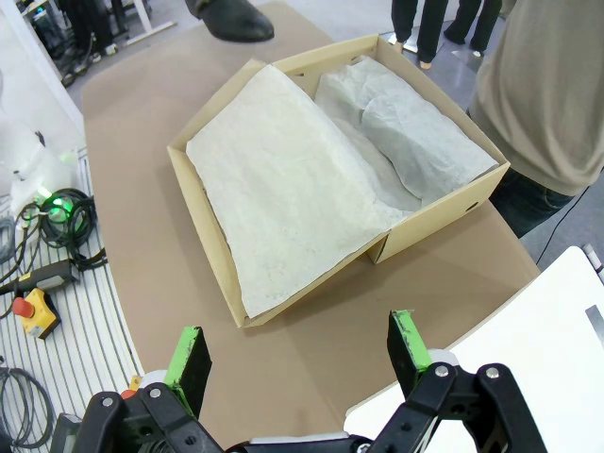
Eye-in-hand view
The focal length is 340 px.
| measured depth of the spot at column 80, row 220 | 68.1 centimeters |
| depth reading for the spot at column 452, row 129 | 46.4 centimeters |
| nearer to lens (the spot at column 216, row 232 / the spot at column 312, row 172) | The spot at column 312, row 172 |
